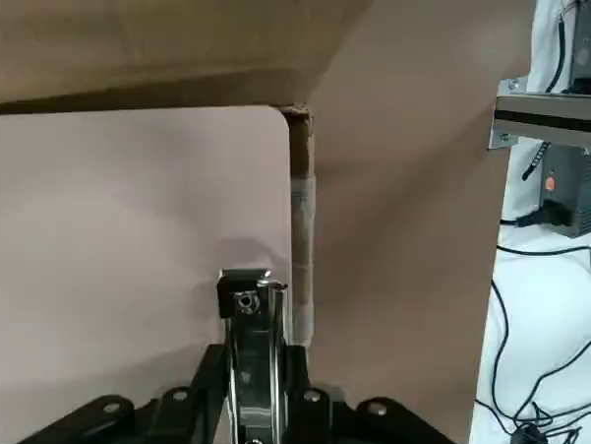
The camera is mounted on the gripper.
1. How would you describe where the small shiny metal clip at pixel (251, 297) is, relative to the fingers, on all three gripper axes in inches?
About 0.0 in left, 1.3 in up and 0.7 in back.
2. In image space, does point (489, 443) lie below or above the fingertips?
In the 2D image, point (489, 443) is below the fingertips.
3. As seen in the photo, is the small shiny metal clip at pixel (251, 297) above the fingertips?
Yes.
